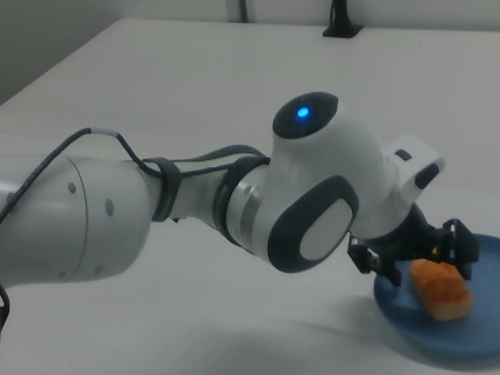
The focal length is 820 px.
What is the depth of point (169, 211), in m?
0.854
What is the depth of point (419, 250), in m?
0.966
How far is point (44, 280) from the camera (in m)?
0.673
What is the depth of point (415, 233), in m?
0.929
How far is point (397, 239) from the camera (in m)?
0.922
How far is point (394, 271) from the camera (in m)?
1.057
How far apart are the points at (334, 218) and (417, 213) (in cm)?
15.8
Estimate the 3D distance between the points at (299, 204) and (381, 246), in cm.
17.4
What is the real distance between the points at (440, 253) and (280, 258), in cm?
25.6
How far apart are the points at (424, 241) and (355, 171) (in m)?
0.179
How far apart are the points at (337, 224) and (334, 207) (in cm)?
2.1
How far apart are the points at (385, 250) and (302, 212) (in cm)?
18.1
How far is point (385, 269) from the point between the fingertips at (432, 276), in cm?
6.6
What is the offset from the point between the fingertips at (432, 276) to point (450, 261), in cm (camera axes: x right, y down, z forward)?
0.5, -2.3, -6.4
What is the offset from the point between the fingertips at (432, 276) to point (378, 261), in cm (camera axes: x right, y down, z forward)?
-6.9, -1.9, -0.4
